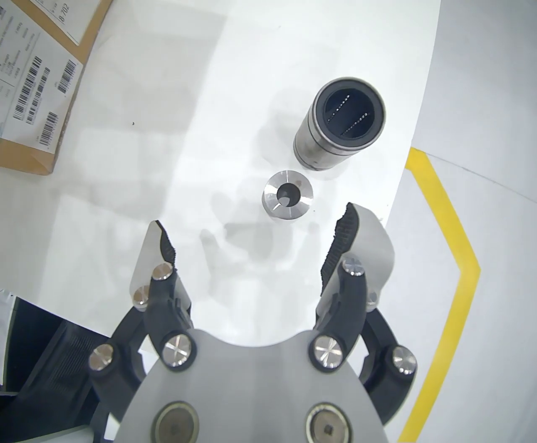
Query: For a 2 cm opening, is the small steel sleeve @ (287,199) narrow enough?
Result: Nope.
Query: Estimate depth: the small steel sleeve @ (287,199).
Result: 15.6 cm.
